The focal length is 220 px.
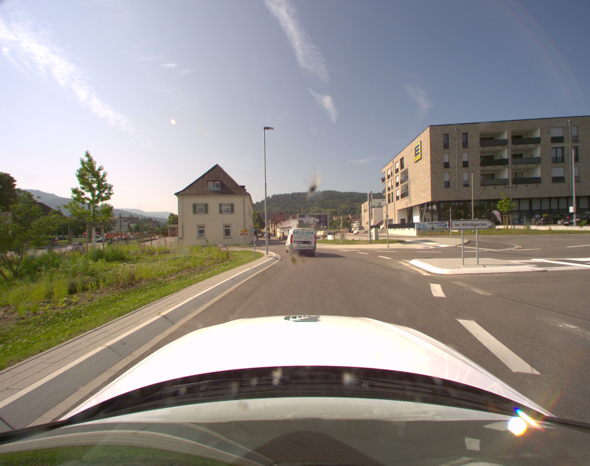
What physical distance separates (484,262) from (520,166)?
38951 millimetres

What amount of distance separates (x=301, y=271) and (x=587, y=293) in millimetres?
7533

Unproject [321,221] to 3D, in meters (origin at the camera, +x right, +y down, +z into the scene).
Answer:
(4.50, -2.02, 45.40)

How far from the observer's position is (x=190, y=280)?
6.39m

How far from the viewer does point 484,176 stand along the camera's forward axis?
39.7 m

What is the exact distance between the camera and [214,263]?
11.1 metres

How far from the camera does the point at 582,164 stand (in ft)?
111

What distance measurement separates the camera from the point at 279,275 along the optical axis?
7963 millimetres

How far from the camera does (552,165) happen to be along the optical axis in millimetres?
34261

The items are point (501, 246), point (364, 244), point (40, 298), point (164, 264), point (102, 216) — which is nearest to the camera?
point (40, 298)

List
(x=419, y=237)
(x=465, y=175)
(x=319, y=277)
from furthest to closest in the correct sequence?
1. (x=465, y=175)
2. (x=419, y=237)
3. (x=319, y=277)

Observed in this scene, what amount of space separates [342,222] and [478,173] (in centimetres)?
2657

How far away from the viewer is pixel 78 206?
12041mm

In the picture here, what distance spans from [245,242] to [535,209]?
1899 inches

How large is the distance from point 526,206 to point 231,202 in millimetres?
48977

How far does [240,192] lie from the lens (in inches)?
1490

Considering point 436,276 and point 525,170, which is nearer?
point 436,276

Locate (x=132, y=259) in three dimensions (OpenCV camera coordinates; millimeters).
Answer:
(-10054, 1628, 13337)

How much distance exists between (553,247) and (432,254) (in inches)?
325

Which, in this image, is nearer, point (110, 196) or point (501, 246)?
point (110, 196)

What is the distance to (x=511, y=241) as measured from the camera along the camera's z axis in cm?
1922

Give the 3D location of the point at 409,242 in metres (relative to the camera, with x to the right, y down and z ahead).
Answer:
(11.66, 1.10, 23.33)

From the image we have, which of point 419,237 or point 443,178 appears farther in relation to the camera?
point 443,178
